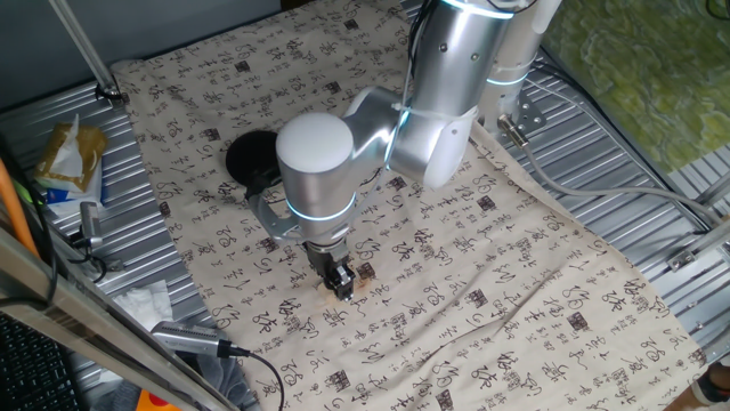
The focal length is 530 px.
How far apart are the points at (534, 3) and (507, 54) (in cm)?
13.0
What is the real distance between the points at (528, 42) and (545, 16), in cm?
7.2
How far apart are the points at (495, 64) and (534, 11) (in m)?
0.148
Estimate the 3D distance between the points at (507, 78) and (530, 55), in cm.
6.4
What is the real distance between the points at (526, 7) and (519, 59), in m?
0.131
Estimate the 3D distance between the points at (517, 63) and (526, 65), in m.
0.032
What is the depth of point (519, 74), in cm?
106.6
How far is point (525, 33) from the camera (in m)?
0.962
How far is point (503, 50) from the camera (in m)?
1.005
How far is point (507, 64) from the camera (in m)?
1.031
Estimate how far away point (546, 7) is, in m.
0.889
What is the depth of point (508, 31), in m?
0.970
